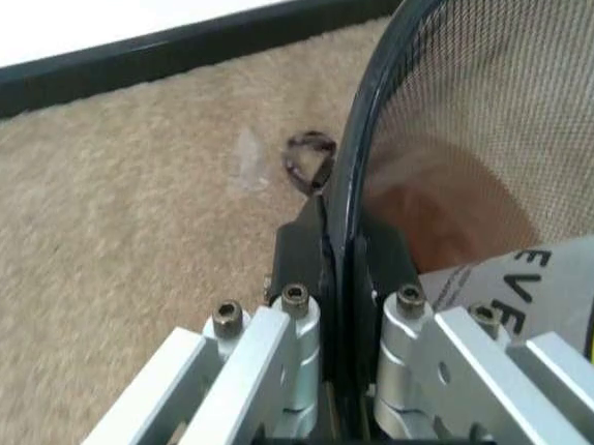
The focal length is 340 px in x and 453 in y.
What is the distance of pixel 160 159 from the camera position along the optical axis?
363 mm

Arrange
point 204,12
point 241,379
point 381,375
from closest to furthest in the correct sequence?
point 241,379 < point 381,375 < point 204,12

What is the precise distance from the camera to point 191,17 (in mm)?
324

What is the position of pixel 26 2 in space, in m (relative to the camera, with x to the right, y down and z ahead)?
(-0.207, -0.126, 0.258)

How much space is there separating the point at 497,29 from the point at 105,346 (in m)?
0.361

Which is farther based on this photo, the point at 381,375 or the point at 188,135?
the point at 188,135

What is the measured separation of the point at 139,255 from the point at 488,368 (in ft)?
1.118

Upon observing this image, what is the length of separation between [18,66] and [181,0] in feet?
0.490

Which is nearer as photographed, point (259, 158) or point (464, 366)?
point (464, 366)

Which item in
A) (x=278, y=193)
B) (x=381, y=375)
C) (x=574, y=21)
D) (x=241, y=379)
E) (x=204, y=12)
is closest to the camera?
(x=241, y=379)

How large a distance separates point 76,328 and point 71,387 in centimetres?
4.0

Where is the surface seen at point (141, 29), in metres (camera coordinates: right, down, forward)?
(-0.145, -0.136, 0.314)

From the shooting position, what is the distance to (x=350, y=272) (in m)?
0.110

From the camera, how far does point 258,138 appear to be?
38.8cm

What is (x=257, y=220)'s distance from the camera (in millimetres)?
371

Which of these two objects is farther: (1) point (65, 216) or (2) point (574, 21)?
(1) point (65, 216)

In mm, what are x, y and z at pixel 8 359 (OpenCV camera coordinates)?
(-261, 93, 310)

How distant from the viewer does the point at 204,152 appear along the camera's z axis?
373 mm

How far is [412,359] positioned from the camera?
0.086m

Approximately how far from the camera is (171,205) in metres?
0.357

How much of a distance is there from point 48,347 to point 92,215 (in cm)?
9.9

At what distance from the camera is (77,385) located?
31.4cm

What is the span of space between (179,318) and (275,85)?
22.5cm
